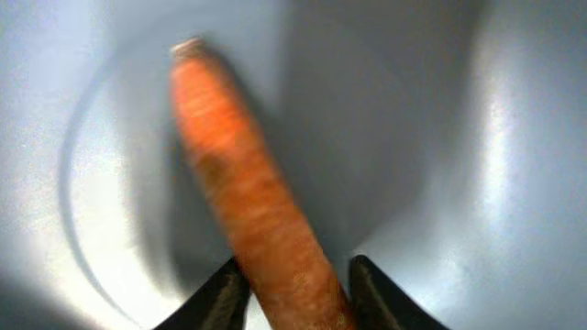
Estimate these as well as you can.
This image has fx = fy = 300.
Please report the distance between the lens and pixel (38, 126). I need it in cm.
7.2

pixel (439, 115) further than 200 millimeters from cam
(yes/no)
no

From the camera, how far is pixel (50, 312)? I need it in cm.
8.0

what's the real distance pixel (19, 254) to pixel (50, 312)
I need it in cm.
1.8

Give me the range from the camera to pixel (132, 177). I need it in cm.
8.2

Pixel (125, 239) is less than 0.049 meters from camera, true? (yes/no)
no

